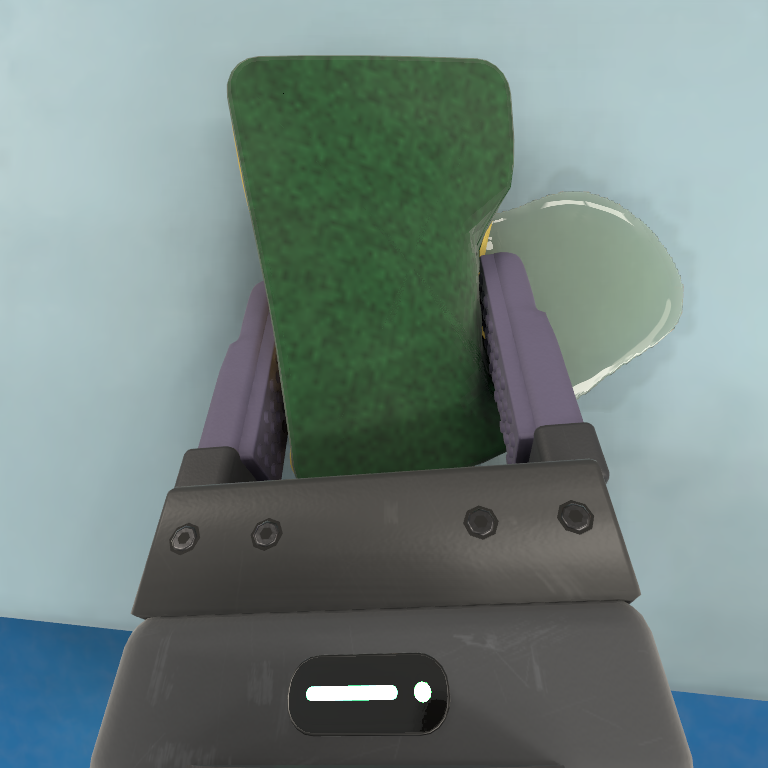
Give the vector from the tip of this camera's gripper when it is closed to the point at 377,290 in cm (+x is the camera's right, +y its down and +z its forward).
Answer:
(-0.2, 0.6, -2.8)

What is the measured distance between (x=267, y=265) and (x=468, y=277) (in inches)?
1.84

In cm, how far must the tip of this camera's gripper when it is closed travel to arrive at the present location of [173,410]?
7.7

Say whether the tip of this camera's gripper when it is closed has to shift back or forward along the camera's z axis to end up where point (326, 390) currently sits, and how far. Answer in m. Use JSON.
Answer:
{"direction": "back", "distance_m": 0.033}

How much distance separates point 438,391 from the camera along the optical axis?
10.2cm

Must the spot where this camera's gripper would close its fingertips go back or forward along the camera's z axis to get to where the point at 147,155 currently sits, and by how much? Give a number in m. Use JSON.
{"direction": "forward", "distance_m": 0.019}

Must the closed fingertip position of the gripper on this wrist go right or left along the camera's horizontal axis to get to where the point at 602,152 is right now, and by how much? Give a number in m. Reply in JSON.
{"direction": "right", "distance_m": 0.062}

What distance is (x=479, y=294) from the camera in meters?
0.121

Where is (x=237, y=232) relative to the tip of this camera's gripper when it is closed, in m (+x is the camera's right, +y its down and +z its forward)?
(-0.046, -0.021, 0.016)

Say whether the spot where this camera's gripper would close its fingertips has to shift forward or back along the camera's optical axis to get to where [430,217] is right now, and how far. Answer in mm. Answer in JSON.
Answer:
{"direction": "back", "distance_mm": 23}

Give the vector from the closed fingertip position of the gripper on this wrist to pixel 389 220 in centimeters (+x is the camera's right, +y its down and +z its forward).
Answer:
(0.1, -1.0, -2.7)

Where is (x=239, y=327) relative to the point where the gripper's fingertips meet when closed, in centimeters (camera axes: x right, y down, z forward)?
(-4.5, 0.9, 1.6)

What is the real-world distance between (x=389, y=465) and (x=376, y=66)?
0.087 meters

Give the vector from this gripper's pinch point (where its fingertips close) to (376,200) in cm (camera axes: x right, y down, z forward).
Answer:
(-0.2, -1.4, -2.7)

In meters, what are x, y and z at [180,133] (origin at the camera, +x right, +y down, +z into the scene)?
(-0.064, -0.079, 0.145)

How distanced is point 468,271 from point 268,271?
47mm

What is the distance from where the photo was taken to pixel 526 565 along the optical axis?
61mm

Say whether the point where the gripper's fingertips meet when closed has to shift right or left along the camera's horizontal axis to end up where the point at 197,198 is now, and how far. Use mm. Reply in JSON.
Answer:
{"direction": "left", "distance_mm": 59}

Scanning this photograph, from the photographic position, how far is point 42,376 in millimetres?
150

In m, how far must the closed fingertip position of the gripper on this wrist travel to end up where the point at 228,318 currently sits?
0.052
